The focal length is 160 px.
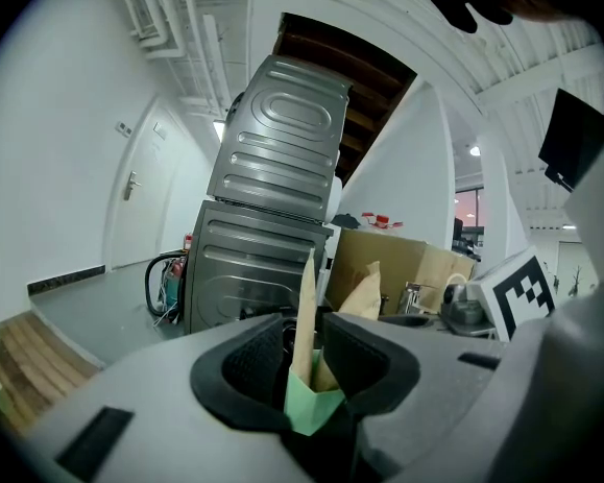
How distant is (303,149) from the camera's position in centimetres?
58.3

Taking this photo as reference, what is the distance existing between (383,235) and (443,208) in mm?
655

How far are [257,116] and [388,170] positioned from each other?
1397 mm

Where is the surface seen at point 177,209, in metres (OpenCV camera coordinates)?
(-2.155, -0.557, 2.301)

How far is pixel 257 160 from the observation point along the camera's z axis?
1.786 ft

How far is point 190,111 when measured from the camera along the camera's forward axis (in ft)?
5.295

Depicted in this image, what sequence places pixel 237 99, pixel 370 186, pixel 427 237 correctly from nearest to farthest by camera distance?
pixel 237 99 < pixel 427 237 < pixel 370 186

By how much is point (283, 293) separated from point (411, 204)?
3.836 ft

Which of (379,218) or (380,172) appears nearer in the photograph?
(379,218)

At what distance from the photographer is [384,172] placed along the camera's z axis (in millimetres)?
1467

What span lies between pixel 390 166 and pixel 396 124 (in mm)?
516

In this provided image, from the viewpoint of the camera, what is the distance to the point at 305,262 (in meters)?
0.614

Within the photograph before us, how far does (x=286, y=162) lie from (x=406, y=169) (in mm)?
1198

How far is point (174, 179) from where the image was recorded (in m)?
2.029

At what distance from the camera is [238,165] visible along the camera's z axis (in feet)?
1.737

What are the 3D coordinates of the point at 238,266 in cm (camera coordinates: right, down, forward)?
(-23.5, 9.3, 55.6)

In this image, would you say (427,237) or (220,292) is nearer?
(220,292)

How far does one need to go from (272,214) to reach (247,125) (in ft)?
1.230

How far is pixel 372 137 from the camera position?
1.446m

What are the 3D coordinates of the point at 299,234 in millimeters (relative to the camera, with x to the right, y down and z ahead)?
(-8, -28, 603)

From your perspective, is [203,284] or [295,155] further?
[295,155]

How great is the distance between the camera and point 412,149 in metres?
1.095

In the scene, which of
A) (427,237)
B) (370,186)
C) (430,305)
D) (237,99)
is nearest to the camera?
(430,305)
